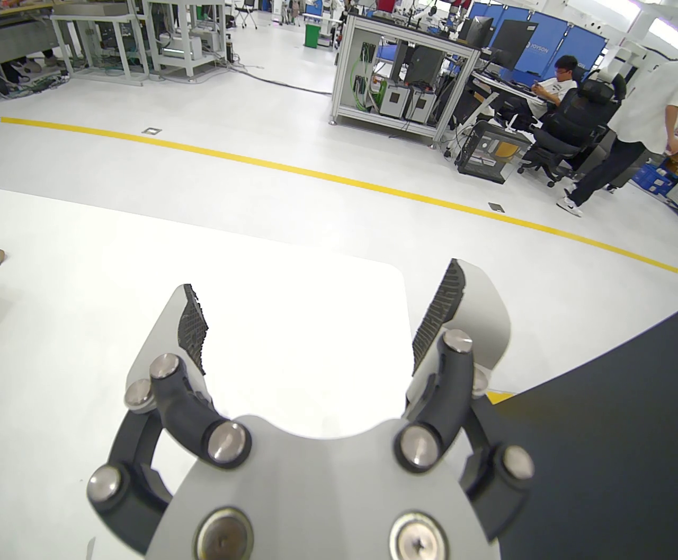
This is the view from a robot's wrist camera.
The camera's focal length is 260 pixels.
Operator: Please report the distance between the lens and the spot at pixel (496, 215).
Robot: 198 centimetres.
Operator: Of the spot at pixel (519, 313) and the spot at pixel (356, 163), which sits deeper in the scene?
Robot: The spot at pixel (356, 163).
Operator: How far from the camera would you say the spot at pixel (587, 64) is?
Robot: 387 centimetres.
Operator: Are the camera and the spot at pixel (380, 175) separated by more than 100 centimetres? Yes or no?
Robot: Yes.
Operator: Which of the spot at pixel (344, 292) and the spot at pixel (183, 136) is at the greater distance from the camera?
Robot: The spot at pixel (183, 136).
